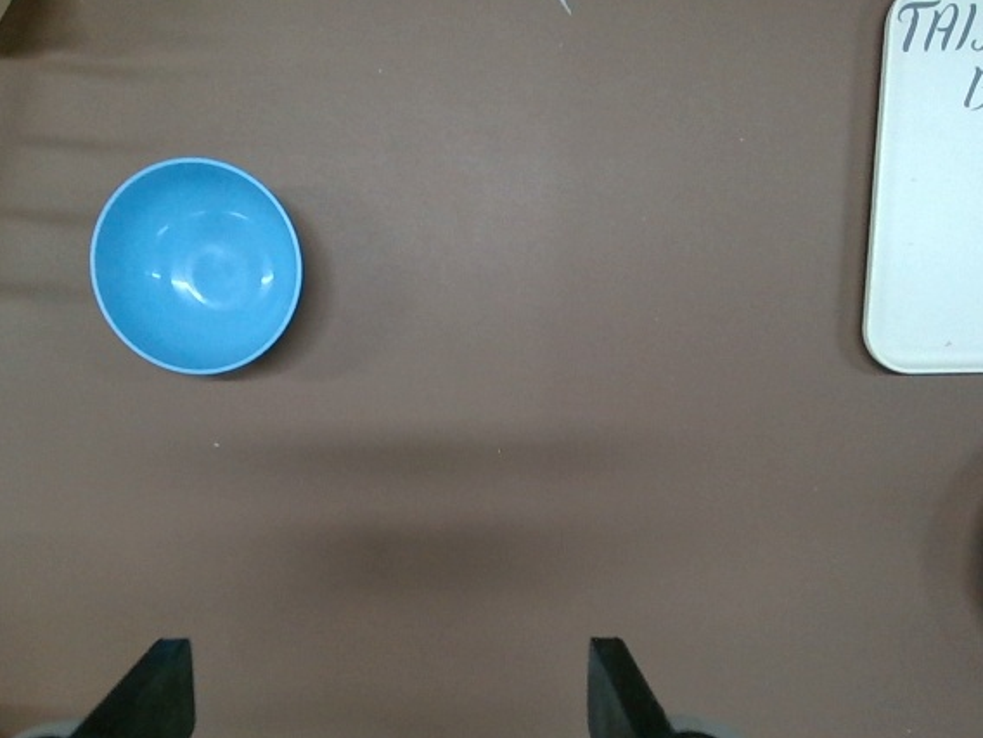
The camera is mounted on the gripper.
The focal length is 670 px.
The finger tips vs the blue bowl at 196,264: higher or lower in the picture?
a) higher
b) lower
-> b
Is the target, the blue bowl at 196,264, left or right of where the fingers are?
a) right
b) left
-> b
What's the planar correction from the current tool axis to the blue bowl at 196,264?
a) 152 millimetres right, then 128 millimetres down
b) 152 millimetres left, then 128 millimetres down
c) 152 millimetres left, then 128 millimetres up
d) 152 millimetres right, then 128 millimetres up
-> c
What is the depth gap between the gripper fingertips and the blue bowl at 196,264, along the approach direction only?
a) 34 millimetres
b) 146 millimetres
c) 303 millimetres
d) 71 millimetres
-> c
